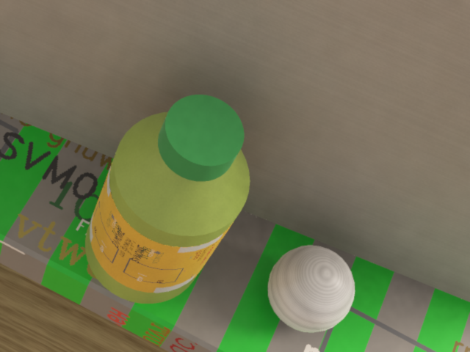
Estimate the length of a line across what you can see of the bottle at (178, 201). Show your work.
Physical span ~ 5.3 cm
Edge pixels: (108, 174), (232, 222)
Span in pixels = sqrt((232 - 108)**2 + (222 - 174)**2) = 133 px
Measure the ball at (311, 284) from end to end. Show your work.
Physical span ~ 3.9 cm
Edge pixels: (311, 246), (311, 332)
Span in pixels = 332 - 246 = 86 px
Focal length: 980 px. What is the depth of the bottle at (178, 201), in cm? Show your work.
Depth = focal length * physical span / span in pixels = 980 * 5.3 / 133 = 39.1 cm
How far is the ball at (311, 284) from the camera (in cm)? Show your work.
Depth = focal length * physical span / span in pixels = 980 * 3.9 / 86 = 44.4 cm
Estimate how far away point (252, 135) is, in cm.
42.5
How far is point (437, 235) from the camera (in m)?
0.45
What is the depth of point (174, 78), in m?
0.41
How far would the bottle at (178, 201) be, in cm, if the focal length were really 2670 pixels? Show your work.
Depth = focal length * physical span / span in pixels = 2670 * 5.3 / 133 = 106.4 cm
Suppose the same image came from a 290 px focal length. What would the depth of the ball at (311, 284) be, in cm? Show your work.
Depth = focal length * physical span / span in pixels = 290 * 3.9 / 86 = 13.2 cm
